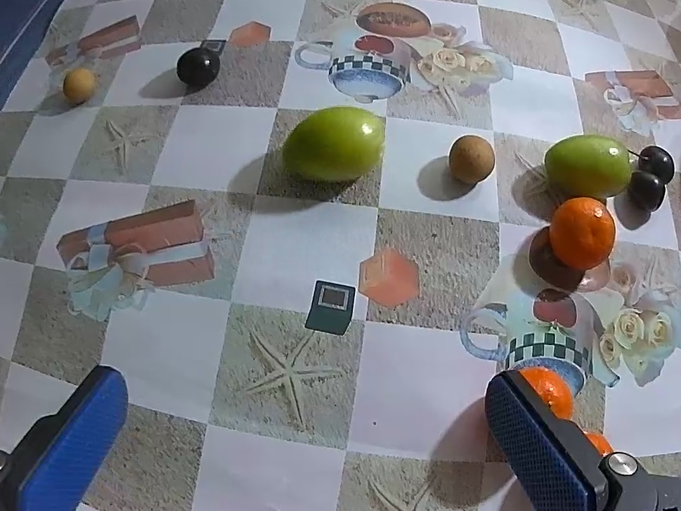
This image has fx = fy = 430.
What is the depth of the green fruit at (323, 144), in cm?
21.7
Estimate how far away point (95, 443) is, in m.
0.086
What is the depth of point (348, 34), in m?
0.276
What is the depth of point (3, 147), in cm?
27.5
